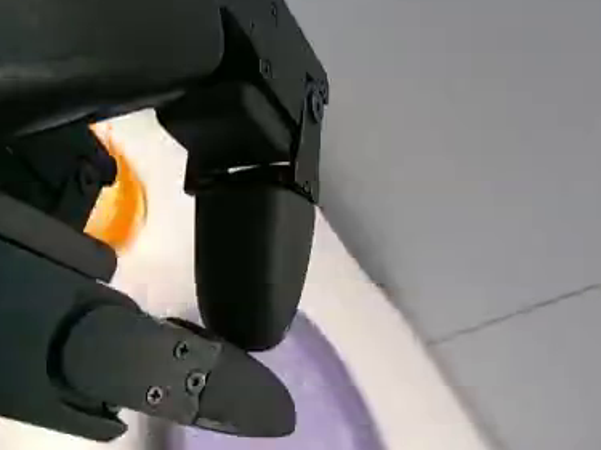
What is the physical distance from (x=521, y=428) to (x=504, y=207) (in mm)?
241

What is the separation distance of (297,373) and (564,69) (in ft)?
0.99

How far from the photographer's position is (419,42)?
1.665 feet

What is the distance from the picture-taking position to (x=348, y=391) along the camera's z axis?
1.350 feet

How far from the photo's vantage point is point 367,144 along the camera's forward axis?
55.6cm

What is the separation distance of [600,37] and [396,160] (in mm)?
174

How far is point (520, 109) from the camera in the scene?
0.51m

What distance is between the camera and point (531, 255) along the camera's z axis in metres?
0.56

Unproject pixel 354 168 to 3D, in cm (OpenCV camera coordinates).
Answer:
(4.7, -5.0, 56.9)

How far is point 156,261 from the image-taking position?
0.33 meters

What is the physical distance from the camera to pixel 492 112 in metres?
0.52

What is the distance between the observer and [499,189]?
0.54 metres

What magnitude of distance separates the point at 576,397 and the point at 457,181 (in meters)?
0.24

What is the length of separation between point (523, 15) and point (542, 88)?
0.188 feet

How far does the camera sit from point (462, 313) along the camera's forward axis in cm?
60.2

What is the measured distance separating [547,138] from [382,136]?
128 millimetres

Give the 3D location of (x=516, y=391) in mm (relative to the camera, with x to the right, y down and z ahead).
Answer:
(206, 161, 625)

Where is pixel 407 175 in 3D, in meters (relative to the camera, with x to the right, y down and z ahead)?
(0.091, -0.043, 0.558)
